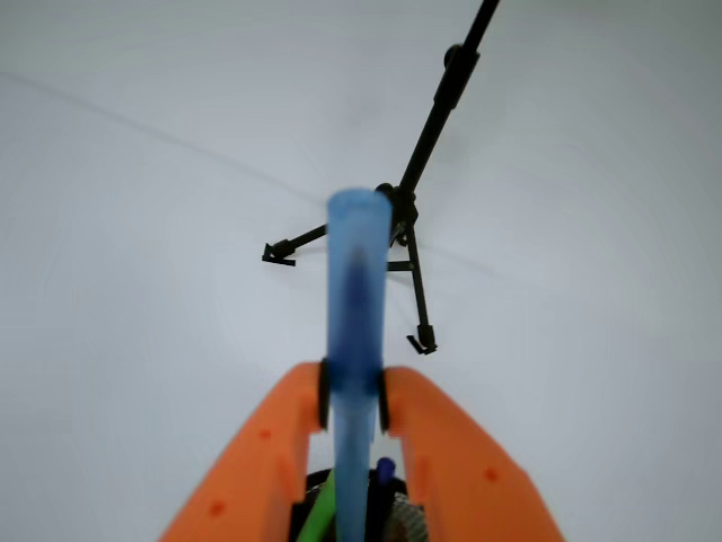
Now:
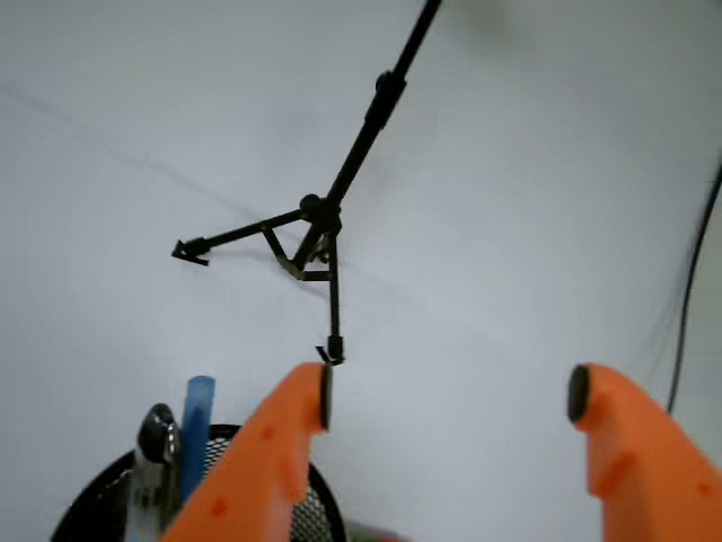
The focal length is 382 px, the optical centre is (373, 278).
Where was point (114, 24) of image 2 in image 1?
[183, 44]
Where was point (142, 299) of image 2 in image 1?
[246, 307]
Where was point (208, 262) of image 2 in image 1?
[295, 262]
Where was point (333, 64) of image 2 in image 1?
[394, 41]
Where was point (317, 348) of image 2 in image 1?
[408, 337]
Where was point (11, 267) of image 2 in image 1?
[136, 290]
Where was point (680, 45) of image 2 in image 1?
out of view
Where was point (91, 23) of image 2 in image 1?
[163, 46]
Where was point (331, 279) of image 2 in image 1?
[413, 269]
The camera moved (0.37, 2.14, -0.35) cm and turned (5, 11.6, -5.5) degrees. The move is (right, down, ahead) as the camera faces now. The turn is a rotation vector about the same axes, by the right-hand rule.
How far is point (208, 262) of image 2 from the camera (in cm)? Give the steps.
In image 1: (295, 262)
Lens distortion: small
With the camera's turn undone = (295, 262) rotated by (-5, -11.6, 5.5) degrees = (210, 284)
Parallax in y = 284 - 262 = 22 px
Pixels from centre = 284 - 278 = 6 px
Depth = (focal length · move down - pixels from centre · move ahead) / parallax = (382 · 2.14 - 6 · (-0.35)) / 22 = (817.48 - (-2.1)) / 22 = 819.58 / 22 = 37.3 cm
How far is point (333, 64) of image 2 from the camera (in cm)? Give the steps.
In image 1: (394, 41)
Lens distortion: small
With the camera's turn undone = (394, 41) rotated by (-5, -11.6, 5.5) degrees = (337, 83)
Parallax in y = 83 - 64 = 19 px
Pixels from centre = 83 - 278 = -195 px
Depth = (focal length · move down - pixels from centre · move ahead) / parallax = (382 · 2.14 - (-195) · (-0.35)) / 19 = (817.48 - 68.25) / 19 = 749.23 / 19 = 39.4 cm
